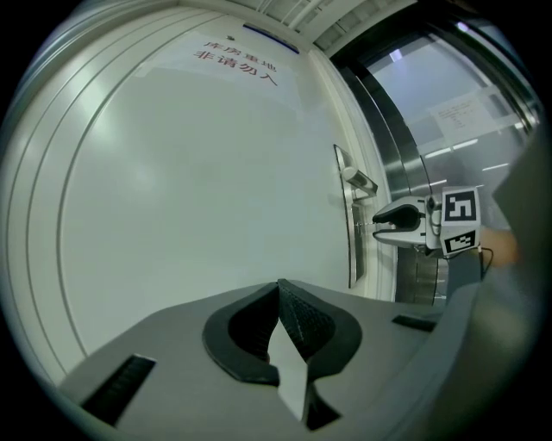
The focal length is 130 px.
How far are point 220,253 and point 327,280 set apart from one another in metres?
0.17

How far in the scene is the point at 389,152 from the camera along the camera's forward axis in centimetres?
46.5

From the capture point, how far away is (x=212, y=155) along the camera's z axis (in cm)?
12.8

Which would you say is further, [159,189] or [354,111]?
[354,111]

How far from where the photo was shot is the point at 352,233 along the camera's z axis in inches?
9.89

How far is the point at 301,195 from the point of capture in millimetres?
191

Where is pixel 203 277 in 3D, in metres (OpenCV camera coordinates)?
(-0.072, 0.057, 0.108)

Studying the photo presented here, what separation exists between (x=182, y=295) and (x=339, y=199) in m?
0.29

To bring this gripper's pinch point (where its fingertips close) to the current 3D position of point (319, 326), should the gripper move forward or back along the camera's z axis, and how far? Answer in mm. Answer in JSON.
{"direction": "back", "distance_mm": 50}

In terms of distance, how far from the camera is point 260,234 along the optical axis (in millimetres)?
147

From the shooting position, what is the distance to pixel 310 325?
2.60 inches

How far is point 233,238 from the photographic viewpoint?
0.427ft

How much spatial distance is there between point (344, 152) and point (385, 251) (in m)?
0.28

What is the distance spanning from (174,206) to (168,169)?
0.04 metres

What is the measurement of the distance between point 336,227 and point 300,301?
0.611ft

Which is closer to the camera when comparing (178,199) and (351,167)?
(178,199)

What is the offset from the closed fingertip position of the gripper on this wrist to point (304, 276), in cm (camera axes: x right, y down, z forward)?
(2.9, 2.9, 6.3)

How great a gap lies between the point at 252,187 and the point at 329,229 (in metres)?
0.15

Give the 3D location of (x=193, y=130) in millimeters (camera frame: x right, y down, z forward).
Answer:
(-98, -103, 117)

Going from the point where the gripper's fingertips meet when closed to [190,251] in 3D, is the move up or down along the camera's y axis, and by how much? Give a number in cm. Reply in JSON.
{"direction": "up", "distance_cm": 2.3}

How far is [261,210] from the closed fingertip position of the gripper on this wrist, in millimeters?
81

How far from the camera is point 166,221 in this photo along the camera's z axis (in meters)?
0.10

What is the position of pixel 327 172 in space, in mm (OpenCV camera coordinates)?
(98, -92, 241)

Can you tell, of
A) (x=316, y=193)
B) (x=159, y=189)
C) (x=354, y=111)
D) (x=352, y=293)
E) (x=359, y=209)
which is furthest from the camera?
(x=354, y=111)

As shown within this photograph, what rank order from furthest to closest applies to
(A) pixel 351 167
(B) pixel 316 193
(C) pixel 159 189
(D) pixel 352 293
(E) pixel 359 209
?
(E) pixel 359 209 → (D) pixel 352 293 → (B) pixel 316 193 → (A) pixel 351 167 → (C) pixel 159 189

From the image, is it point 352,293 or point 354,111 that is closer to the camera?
point 352,293

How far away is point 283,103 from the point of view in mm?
206
